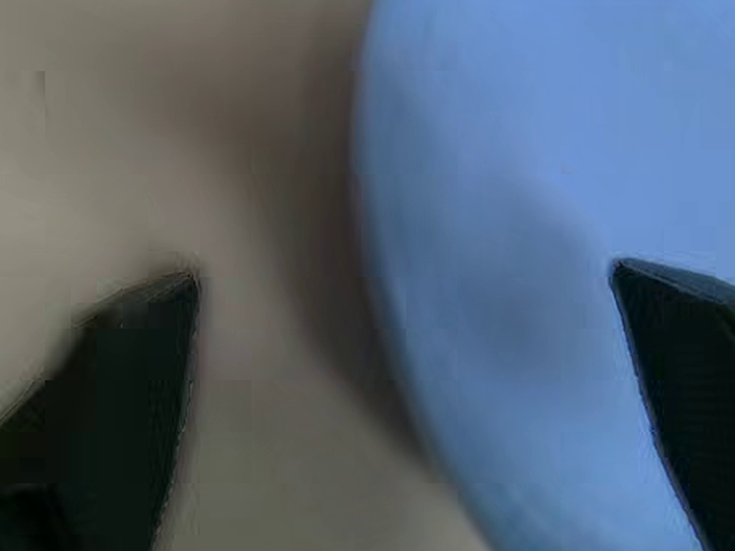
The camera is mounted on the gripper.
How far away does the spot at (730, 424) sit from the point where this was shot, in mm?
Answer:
74 millimeters
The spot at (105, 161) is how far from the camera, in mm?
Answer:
99 millimeters
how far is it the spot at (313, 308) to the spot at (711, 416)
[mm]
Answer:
60 millimeters
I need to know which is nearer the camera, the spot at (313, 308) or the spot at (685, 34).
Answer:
The spot at (313, 308)
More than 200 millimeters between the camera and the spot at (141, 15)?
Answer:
No
